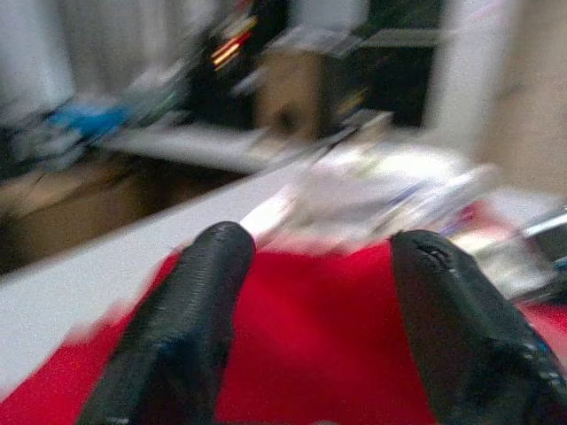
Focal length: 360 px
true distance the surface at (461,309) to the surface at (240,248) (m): 0.053
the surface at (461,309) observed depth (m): 0.065
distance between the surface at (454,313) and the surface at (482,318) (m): 0.005
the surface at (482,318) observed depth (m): 0.062
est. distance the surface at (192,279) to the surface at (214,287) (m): 0.005
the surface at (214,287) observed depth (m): 0.069
